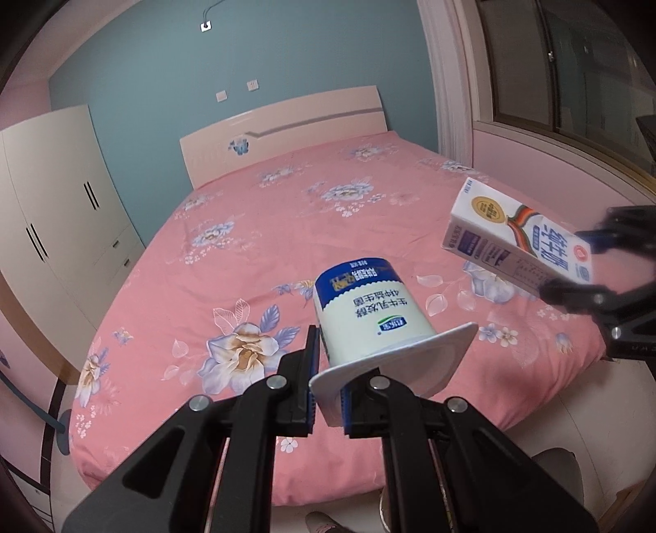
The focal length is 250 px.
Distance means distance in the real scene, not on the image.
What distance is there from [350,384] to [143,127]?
262.7cm

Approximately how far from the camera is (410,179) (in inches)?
40.79

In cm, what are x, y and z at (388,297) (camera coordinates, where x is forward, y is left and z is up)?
(10.0, -2.3, -1.0)

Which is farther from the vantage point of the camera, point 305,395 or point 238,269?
point 238,269

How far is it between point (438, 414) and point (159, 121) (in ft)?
8.407

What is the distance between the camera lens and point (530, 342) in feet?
1.100

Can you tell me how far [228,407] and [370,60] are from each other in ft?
8.034

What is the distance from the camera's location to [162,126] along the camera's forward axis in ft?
5.179

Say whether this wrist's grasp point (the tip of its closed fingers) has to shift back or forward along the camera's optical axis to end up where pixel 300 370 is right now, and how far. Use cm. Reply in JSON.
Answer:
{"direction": "back", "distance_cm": 4.4}

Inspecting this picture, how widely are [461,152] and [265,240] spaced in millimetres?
1871

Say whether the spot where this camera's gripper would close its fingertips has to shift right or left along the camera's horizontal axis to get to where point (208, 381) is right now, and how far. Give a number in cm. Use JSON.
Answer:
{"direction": "left", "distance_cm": 25.0}

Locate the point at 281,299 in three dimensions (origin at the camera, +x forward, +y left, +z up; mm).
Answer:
(581, 116, -61)

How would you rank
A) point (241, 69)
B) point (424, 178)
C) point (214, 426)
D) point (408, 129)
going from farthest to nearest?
point (408, 129) → point (241, 69) → point (424, 178) → point (214, 426)

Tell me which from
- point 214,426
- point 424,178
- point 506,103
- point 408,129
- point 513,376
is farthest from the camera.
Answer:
point 408,129

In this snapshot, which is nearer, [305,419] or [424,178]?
[305,419]

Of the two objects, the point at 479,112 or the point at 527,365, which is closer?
the point at 527,365

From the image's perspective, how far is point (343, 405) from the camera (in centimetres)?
7.4

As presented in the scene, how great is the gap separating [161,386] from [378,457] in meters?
0.474

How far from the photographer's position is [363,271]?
0.113m

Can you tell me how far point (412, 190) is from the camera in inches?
36.91

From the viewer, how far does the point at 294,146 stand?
192.5 centimetres

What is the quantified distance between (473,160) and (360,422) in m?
2.339

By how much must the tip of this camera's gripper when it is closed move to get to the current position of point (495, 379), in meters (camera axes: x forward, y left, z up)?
(0.180, -0.259, -0.135)

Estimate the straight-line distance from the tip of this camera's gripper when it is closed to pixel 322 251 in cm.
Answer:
59.2

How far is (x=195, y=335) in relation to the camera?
545 mm

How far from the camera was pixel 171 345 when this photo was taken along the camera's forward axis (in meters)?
0.530

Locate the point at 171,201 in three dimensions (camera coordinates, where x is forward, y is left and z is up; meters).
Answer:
(2.001, 1.535, 0.683)
